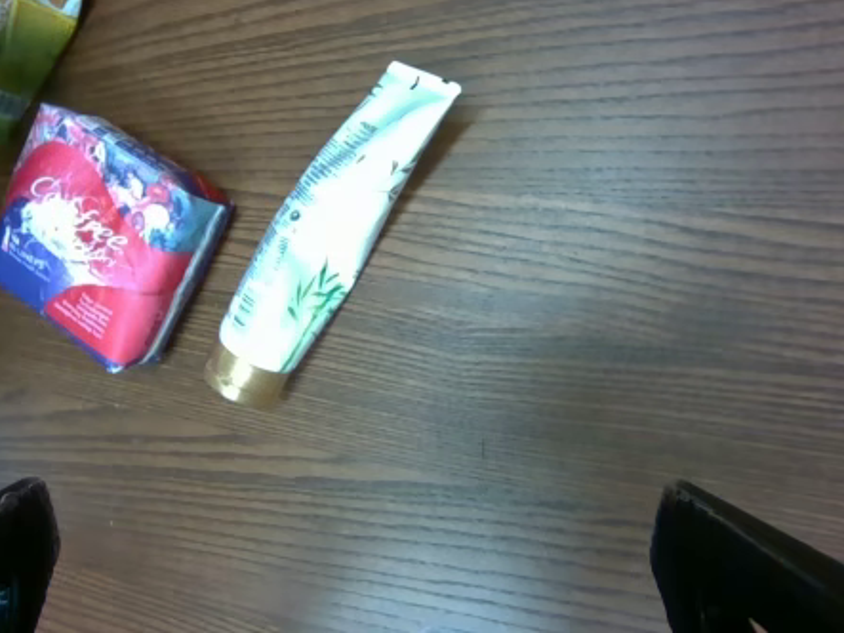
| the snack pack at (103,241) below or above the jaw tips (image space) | above |
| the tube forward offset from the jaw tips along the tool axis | 9.7 inches |
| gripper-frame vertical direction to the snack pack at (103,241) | down |
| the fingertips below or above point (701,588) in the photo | above |
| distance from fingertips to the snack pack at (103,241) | 12.0 inches |
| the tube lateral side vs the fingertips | left |
